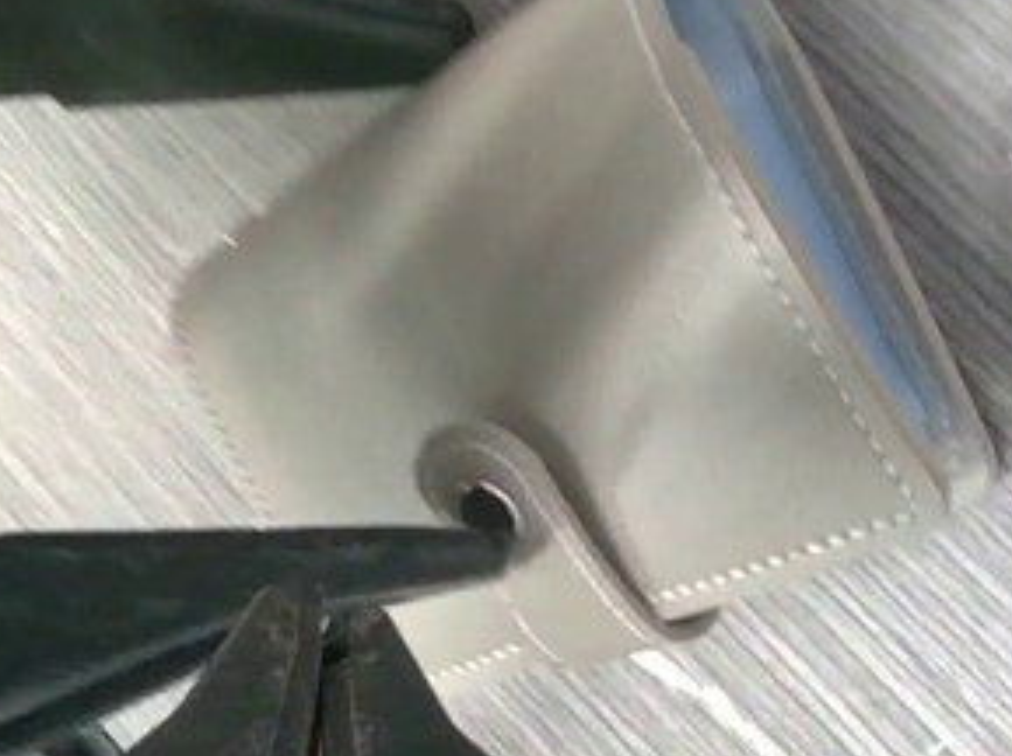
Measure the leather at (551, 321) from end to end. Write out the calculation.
Real size ~ 7.3 cm
Edge pixels: (428, 89), (705, 611)
Size in the image = sqrt((705 - 428)**2 + (611 - 89)**2) = 591 px
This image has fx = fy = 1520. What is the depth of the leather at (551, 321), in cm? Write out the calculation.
Depth = focal length * real size / size in the image = 1520 * 7.3 / 591 = 18.8 cm
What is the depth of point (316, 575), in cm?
17.0
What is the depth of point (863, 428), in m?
0.16
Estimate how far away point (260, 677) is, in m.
0.12
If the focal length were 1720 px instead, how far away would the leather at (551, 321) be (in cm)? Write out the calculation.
Depth = focal length * real size / size in the image = 1720 * 7.3 / 591 = 21.2 cm
